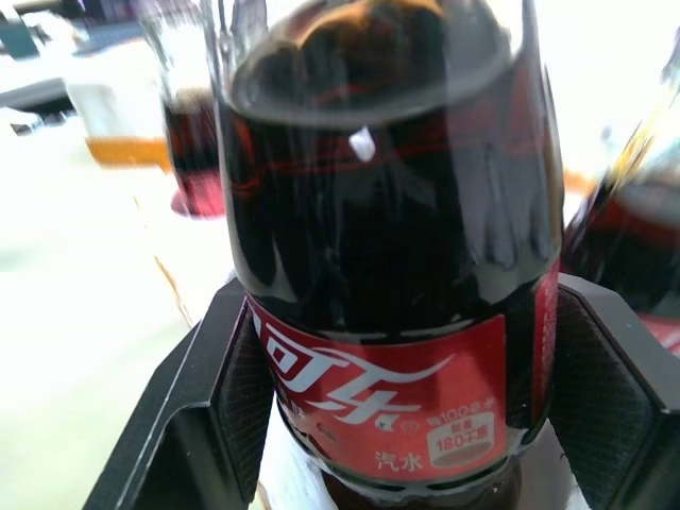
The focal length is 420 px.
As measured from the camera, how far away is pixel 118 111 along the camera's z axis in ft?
1.421

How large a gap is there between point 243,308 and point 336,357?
0.022m

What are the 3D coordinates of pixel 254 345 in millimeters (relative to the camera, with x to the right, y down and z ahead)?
(-14, 16, 70)

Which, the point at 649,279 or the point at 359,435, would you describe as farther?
the point at 649,279

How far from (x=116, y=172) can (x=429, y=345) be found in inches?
18.19

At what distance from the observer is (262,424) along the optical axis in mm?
72

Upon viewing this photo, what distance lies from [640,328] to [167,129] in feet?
0.627

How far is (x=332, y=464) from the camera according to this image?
0.068 metres

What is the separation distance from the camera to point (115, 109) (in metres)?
0.433

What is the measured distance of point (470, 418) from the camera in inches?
2.37

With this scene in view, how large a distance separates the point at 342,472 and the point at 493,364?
0.100 ft

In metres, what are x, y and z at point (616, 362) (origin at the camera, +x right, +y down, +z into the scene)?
(0.041, 0.016, 0.060)

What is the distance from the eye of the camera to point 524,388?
63 mm

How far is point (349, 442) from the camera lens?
6.4cm

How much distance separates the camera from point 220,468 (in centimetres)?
6.1

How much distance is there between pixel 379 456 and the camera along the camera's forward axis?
0.206ft

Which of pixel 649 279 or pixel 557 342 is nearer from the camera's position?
pixel 557 342

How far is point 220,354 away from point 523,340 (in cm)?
4.5

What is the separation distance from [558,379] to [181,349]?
0.065 meters

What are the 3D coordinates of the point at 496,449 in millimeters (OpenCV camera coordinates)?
(25, 31, 64)
